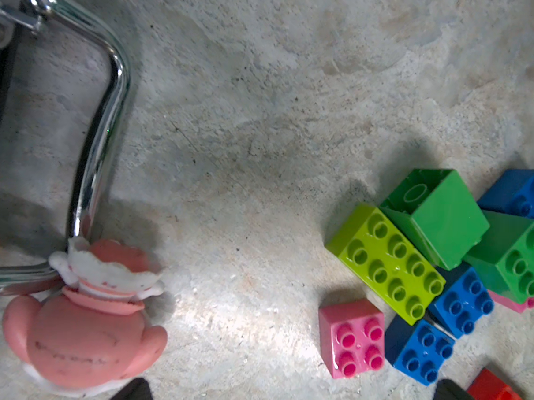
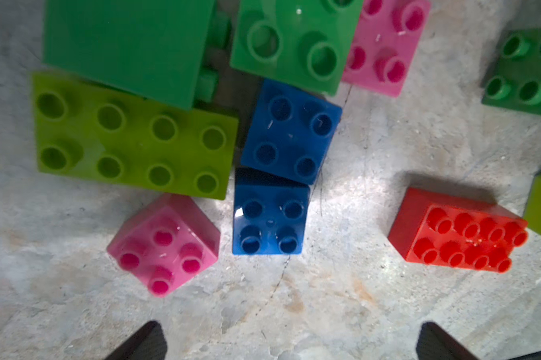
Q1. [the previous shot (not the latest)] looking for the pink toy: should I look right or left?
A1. right

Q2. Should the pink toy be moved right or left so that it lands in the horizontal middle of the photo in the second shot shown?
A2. left

